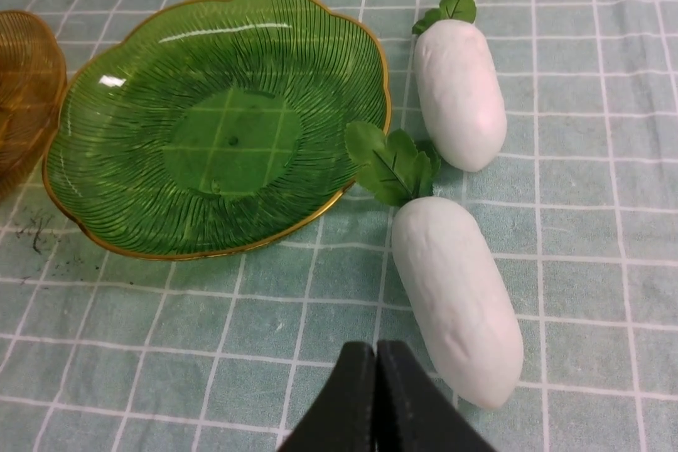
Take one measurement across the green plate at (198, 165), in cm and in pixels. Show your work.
Real size ≈ 24.1 cm
Edges: (57, 134), (388, 124)
Apparent size = √((388 − 57)² + (134 − 124)²) = 331 px
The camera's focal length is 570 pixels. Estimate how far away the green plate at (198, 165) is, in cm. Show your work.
Depth = focal length × real size ÷ apparent size = 570 × 24.1 ÷ 331 = 41.5 cm
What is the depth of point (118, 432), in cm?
33.2
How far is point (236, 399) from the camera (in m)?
0.333
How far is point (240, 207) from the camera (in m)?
0.402
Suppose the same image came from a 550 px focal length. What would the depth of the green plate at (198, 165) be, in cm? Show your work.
Depth = focal length × real size ÷ apparent size = 550 × 24.1 ÷ 331 = 40.0 cm
